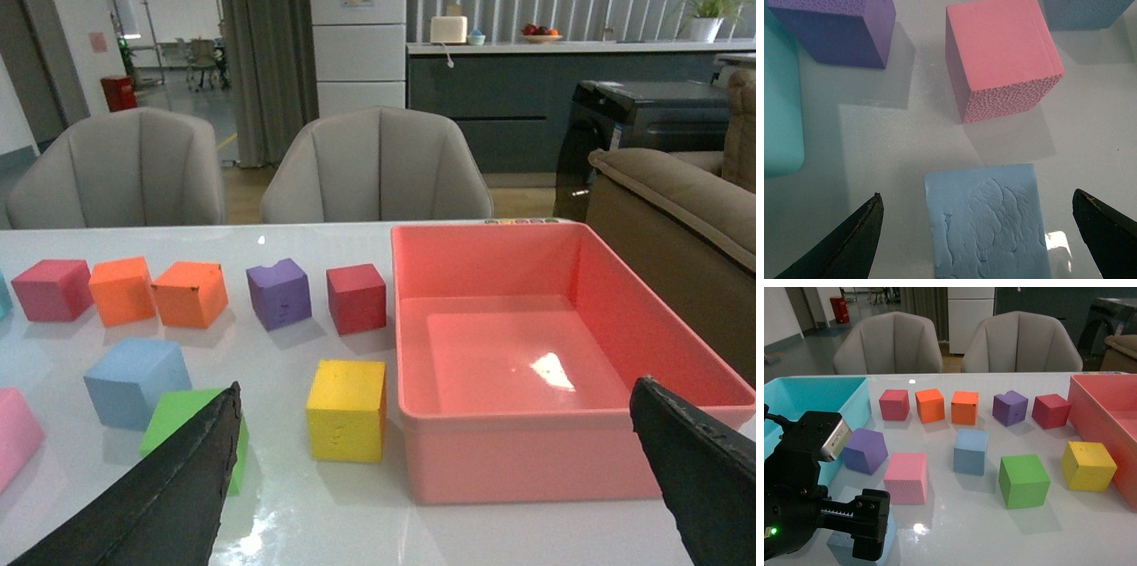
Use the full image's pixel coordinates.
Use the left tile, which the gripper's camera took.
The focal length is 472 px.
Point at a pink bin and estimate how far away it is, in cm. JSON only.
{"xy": [708, 389], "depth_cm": 35.9}
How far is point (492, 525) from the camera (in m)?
0.35
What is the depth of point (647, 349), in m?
0.44
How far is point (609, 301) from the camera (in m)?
0.51
